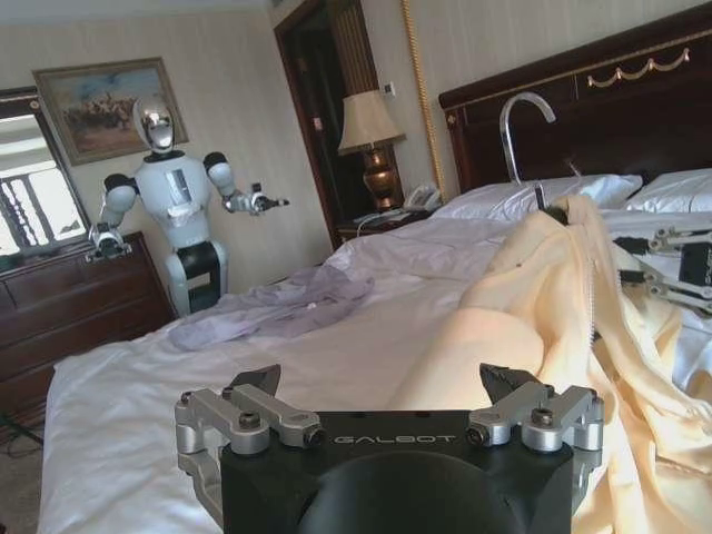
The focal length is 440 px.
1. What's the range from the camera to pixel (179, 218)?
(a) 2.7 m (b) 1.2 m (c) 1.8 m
c
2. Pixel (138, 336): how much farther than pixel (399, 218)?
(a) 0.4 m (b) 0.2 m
a
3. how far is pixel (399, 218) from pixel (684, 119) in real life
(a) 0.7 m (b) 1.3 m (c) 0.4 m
b
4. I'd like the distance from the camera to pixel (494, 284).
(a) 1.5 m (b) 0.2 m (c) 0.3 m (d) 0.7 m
c
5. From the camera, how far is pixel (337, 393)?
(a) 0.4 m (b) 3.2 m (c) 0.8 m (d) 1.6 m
c
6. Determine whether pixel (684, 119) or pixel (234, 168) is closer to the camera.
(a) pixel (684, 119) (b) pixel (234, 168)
a
